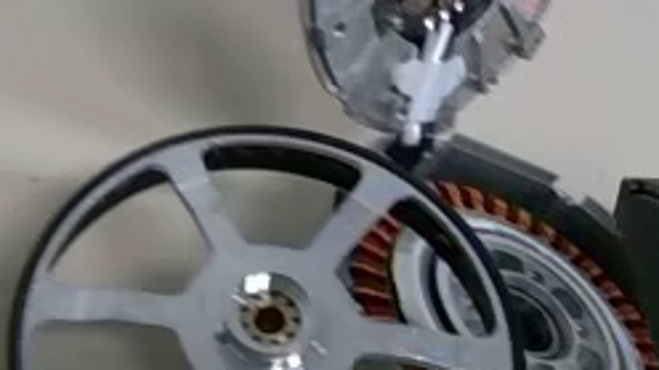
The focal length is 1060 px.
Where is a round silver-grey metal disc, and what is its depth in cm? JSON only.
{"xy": [269, 326], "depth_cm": 18.3}
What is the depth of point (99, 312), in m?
0.182
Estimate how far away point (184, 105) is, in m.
0.254
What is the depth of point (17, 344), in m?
0.172
